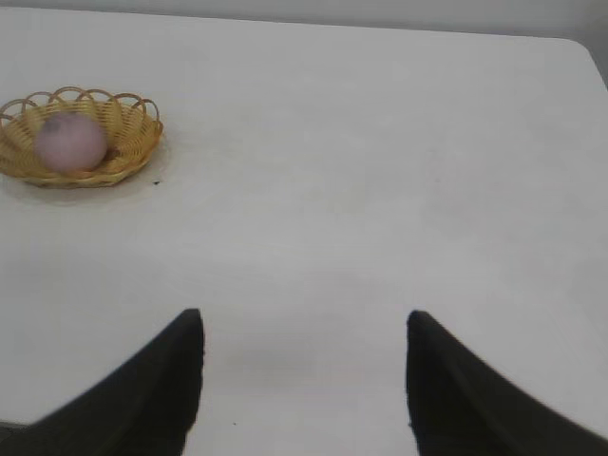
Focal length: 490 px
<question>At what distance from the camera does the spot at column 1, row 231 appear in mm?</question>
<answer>Its depth is about 420 millimeters.</answer>
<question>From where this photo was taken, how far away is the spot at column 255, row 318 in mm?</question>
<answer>The depth is 367 millimeters.</answer>
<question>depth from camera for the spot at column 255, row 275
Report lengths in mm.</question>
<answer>It's roughly 393 millimeters from the lens.</answer>
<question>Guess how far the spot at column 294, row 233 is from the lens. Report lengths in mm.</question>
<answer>That's 422 millimeters.</answer>
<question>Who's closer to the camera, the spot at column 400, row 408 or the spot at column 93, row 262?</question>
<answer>The spot at column 400, row 408, it seems.</answer>
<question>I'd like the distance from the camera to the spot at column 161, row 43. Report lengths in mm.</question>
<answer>About 618 millimeters from the camera.</answer>
